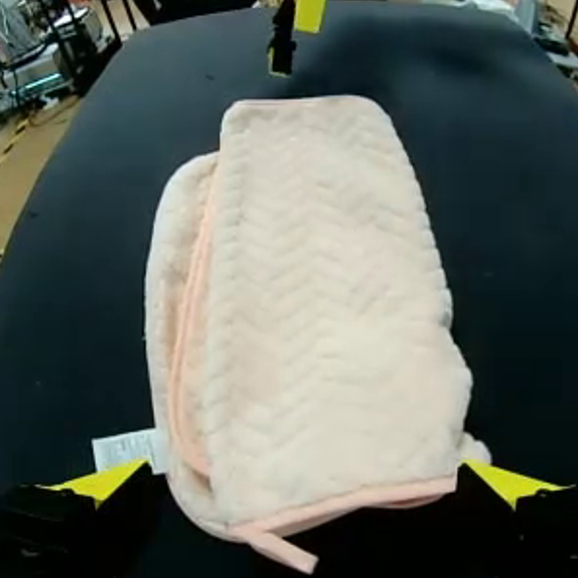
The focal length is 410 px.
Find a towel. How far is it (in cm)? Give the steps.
Location: (314, 298)
Opposite edges: (148, 370), (450, 292)
Apparent span = √((450 − 148)² + (370 − 292)²) = 312 px
Physical span ≈ 19.7 cm
Distance from the camera = focal length × physical span / apparent span = 410 × 19.7 / 312 = 25.9 cm
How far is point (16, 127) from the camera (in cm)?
173.2
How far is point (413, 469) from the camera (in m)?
0.176
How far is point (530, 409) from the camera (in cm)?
23.5
